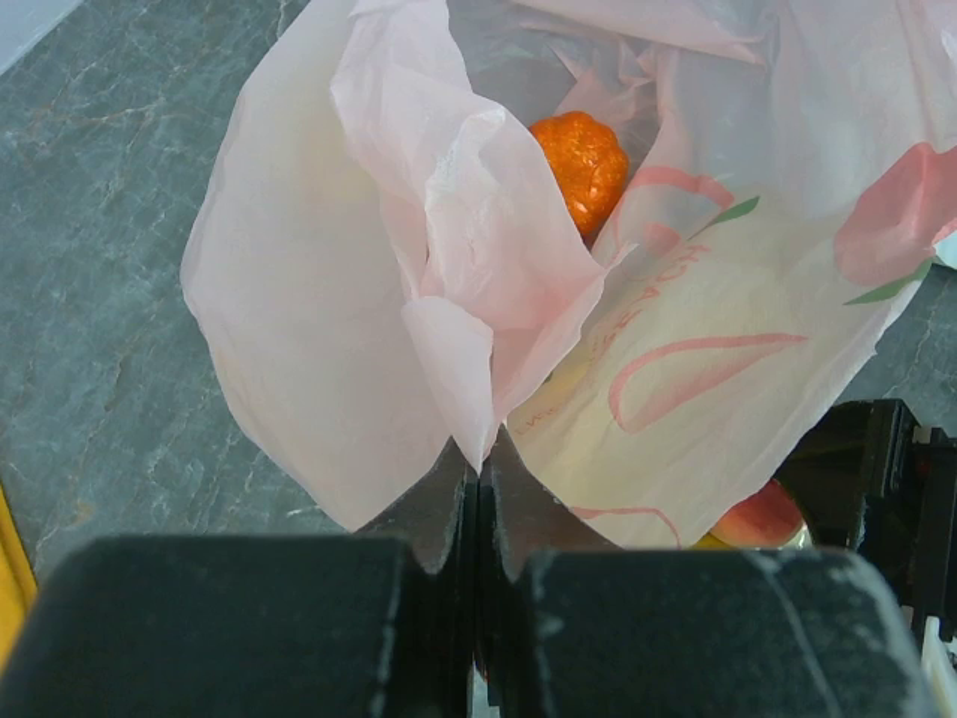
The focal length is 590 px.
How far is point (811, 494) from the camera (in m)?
0.271
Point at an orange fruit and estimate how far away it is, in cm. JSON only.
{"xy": [586, 162], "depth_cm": 36.8}
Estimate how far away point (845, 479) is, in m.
0.266
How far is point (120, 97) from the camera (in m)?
0.422
